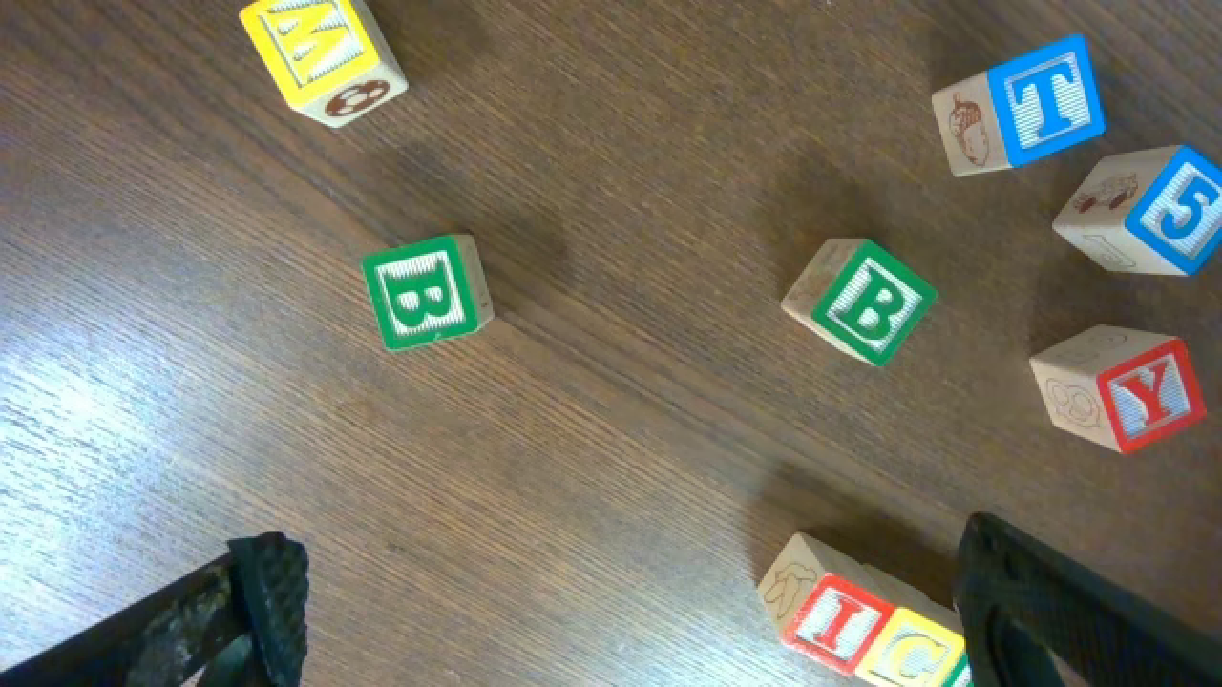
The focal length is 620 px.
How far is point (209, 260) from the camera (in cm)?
21.5
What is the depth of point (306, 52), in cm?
17.7
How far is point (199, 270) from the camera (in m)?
0.215
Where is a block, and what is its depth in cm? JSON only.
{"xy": [1138, 218], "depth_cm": 19.1}
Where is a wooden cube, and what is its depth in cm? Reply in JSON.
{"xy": [1114, 374], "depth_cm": 20.0}
